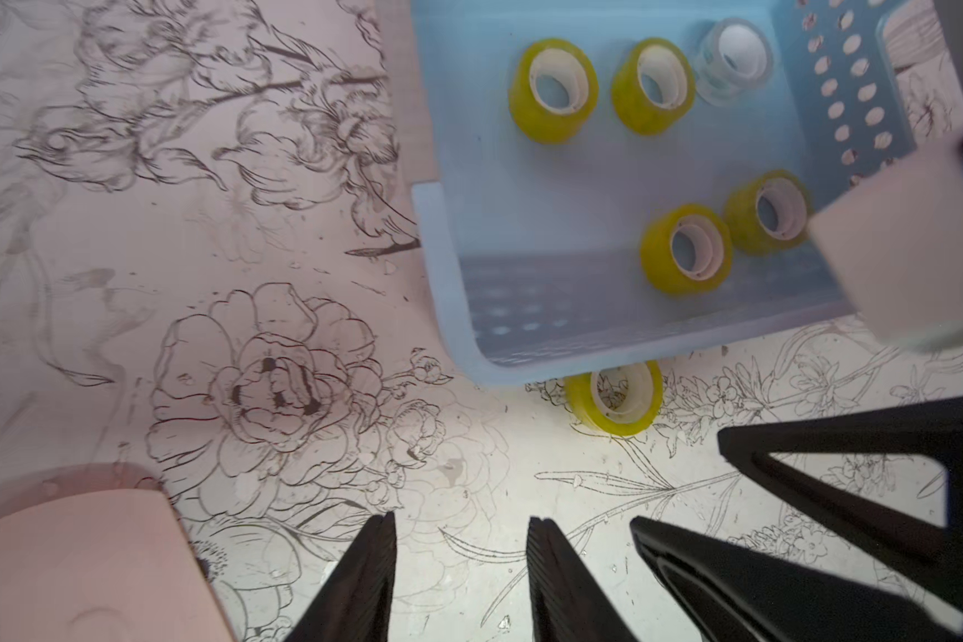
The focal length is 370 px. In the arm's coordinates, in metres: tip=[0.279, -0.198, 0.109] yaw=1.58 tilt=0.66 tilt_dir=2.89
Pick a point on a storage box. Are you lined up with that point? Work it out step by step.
Storage box: at (445, 288)
Where the gripper would land, going straight down: (426, 466)
Gap right in the image: about -0.003 m
Gap up in the image: about 0.064 m
Image right, in the arm's axes = (cos(yaw), sin(yaw)) = (cos(1.58), sin(1.58)) = (-0.009, 1.000)
Image up, in the arm's axes = (-sin(yaw), cos(yaw)) = (-1.000, -0.009)
Move = gap right * image right + gap up * image up = -0.003 * (-0.009, 1.000) + 0.064 * (-1.000, -0.009) = (-0.064, -0.004) m
Goal = tip + move = (0.279, -0.198) + (-0.064, -0.004) = (0.215, -0.202) m
Distance to move = sqrt((-0.064)^2 + (-0.004)^2) = 0.064 m
Lined up (within 0.02 m)? 0.064 >= 0.02, so no
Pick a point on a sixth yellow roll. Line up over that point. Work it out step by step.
Sixth yellow roll: at (611, 425)
Where the gripper would land, going straight down: (426, 466)
Gap right in the image: about 0.092 m
Gap up in the image: about 0.019 m
Image right, in the arm's axes = (cos(yaw), sin(yaw)) = (cos(1.58), sin(1.58)) = (-0.009, 1.000)
Image up, in the arm's axes = (-sin(yaw), cos(yaw)) = (-1.000, -0.009)
Move = gap right * image right + gap up * image up = 0.092 * (-0.009, 1.000) + 0.019 * (-1.000, -0.009) = (-0.020, 0.092) m
Goal = tip + move = (0.279, -0.198) + (-0.020, 0.092) = (0.259, -0.106) m
Distance to move = sqrt((-0.020)^2 + 0.092^2) = 0.094 m
Lined up already (within 0.02 m)? 0.094 >= 0.02, so no
